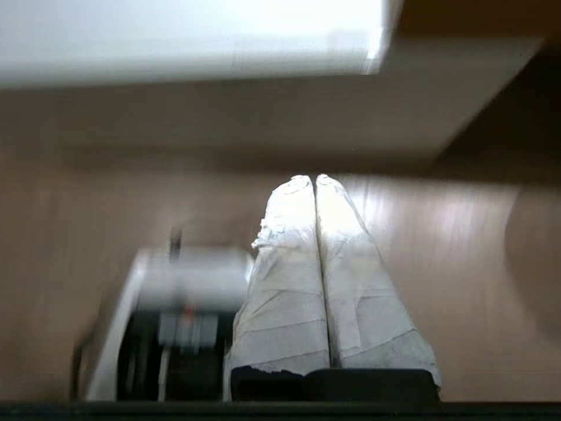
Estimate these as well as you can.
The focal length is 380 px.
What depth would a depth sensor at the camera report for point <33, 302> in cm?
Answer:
116.3
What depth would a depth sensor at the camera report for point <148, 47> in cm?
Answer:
45.2
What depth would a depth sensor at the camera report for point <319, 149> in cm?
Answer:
90.0
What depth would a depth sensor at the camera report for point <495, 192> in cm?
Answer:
88.9
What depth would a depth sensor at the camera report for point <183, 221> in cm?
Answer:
106.6
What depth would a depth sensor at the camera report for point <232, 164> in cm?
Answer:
104.5
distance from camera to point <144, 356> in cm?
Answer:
77.7
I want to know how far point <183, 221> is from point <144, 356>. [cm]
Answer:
40.0
